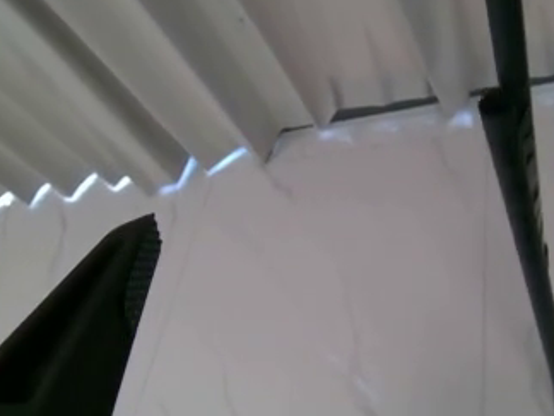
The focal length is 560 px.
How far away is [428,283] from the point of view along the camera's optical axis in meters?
1.157

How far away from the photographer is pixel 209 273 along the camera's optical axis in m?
1.461

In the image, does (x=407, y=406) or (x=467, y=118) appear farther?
(x=467, y=118)

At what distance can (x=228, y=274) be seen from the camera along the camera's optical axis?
1.429 m

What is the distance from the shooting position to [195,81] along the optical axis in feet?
4.728

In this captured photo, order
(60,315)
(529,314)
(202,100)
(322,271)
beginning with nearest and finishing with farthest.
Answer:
(60,315), (529,314), (322,271), (202,100)

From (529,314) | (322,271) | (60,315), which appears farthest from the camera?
(322,271)

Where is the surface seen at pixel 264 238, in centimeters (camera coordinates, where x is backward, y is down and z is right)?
(-144.4, 8.3, -3.0)

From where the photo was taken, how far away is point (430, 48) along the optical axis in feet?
4.148

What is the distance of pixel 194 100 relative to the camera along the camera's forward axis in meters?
1.562

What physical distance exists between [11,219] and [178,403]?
1.102 m

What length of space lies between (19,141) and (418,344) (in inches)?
54.29

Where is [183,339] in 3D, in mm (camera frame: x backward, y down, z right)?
(-1367, 326, -226)

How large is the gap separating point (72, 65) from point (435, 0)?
86.7cm

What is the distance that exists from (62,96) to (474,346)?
118.0 cm

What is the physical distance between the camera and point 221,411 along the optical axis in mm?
1199

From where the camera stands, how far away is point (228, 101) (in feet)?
4.905

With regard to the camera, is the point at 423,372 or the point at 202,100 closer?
the point at 423,372

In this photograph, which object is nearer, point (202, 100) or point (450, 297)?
point (450, 297)

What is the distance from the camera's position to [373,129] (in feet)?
4.914

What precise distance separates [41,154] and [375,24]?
115.1 cm

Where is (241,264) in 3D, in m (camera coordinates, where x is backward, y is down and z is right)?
(-1.428, 0.147, -0.086)

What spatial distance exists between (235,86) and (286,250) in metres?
0.463
